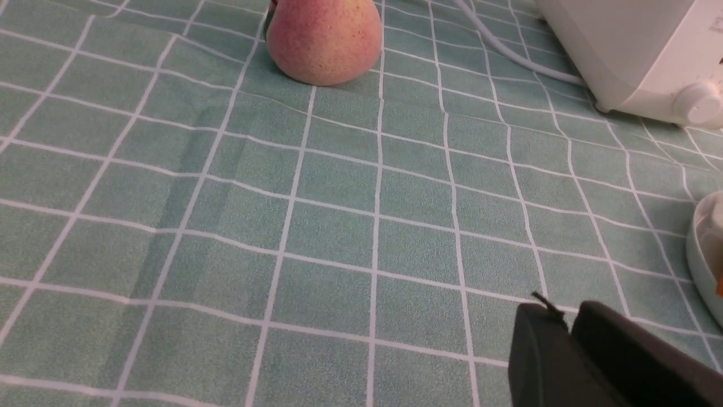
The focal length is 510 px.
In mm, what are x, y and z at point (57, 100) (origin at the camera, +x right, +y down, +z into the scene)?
(-168, -60, 281)

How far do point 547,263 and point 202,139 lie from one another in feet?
0.685

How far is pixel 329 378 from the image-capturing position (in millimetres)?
211

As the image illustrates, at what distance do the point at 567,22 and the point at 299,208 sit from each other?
0.349 m

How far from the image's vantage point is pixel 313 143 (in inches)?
12.22

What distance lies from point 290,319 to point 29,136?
0.540ft

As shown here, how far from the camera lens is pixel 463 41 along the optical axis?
1.536 ft

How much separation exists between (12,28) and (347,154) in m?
0.219

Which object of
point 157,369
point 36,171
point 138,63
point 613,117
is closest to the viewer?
point 157,369

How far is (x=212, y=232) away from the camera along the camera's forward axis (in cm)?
24.6

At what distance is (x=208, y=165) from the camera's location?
0.904 ft

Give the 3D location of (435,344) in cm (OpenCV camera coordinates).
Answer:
(3.3, 6.2, 23.6)

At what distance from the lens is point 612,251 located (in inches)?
12.48

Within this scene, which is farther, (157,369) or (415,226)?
(415,226)

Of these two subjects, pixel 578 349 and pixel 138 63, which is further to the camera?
pixel 138 63

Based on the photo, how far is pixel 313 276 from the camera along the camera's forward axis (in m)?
0.244

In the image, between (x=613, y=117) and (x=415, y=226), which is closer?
(x=415, y=226)

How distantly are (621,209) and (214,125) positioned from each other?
0.274 metres

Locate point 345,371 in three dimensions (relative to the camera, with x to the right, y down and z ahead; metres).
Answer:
(-0.008, 0.068, 0.215)

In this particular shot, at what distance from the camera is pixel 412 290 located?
254 mm

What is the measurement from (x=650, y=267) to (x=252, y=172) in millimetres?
248

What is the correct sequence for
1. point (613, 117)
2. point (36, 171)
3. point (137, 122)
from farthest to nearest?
point (613, 117)
point (137, 122)
point (36, 171)

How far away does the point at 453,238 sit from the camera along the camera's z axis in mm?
288
